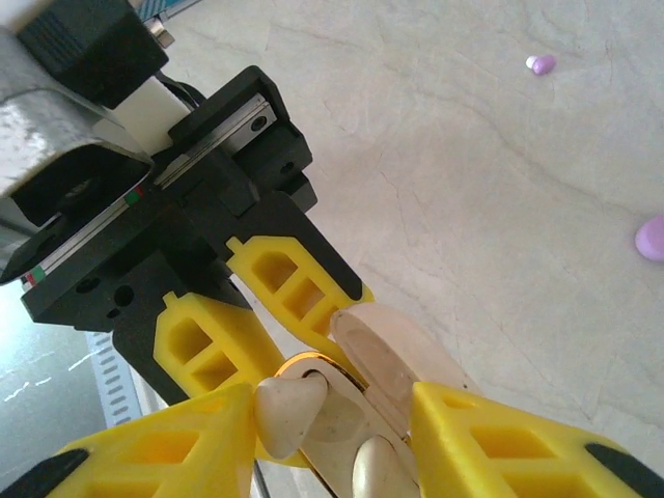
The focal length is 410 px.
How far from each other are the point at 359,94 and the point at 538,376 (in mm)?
335

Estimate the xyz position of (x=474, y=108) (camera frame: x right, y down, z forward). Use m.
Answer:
(0.154, -0.149, 0.424)

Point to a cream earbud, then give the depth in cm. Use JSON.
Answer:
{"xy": [294, 410], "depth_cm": 9.1}

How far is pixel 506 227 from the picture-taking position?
387 mm

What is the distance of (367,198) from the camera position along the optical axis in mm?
421

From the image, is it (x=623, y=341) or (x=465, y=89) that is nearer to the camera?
(x=623, y=341)

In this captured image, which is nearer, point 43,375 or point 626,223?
point 626,223

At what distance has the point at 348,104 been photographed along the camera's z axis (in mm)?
454

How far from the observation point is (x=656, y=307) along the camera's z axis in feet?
1.14

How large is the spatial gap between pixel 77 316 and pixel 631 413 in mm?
402

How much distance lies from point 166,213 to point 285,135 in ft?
0.16

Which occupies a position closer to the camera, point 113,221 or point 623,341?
point 113,221

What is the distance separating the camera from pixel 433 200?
408 mm

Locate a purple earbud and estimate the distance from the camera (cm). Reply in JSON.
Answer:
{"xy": [540, 62], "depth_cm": 41.2}

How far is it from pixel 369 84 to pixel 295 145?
355 mm

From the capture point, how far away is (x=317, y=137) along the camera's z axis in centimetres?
45.1

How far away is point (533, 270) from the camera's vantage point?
37.3 centimetres

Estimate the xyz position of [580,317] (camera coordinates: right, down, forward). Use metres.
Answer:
(0.223, 0.059, 0.355)

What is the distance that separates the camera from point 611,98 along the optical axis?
40.0cm
